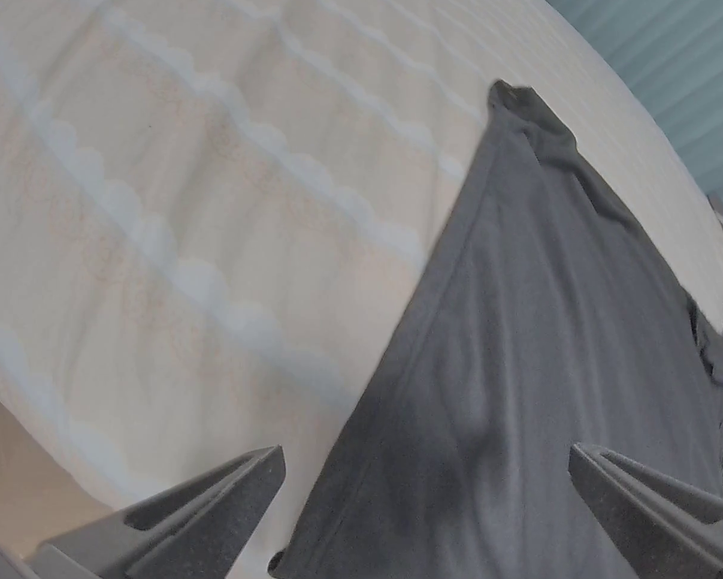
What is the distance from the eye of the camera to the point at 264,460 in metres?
0.087

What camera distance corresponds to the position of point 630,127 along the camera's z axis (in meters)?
0.469

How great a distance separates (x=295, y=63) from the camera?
17.4cm

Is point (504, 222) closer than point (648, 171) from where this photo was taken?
Yes

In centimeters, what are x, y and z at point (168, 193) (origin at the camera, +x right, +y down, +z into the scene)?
(-8.4, -4.1, 12.4)

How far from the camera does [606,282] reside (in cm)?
21.2

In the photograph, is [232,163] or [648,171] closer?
[232,163]

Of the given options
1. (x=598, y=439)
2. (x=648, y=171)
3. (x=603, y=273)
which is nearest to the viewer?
(x=598, y=439)

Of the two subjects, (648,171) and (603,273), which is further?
(648,171)

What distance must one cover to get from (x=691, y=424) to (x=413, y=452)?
14.68 inches

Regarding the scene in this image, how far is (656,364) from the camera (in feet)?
0.686

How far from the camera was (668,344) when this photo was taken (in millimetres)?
231

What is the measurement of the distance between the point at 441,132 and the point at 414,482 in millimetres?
210

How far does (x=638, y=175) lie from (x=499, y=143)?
38.9 cm

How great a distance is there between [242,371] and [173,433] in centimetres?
3.5

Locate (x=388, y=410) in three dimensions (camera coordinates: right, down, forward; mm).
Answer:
(10, 50, 123)

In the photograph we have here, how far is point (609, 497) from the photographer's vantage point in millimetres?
53

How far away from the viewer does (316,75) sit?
17.8cm

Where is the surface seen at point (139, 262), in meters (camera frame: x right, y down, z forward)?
(-0.088, -0.011, 0.113)

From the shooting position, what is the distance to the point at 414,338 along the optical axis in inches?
5.42

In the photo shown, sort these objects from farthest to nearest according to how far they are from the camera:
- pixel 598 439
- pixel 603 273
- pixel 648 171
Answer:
pixel 648 171, pixel 603 273, pixel 598 439

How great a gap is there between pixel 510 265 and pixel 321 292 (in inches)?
4.49

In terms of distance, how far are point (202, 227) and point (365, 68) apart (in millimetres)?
163
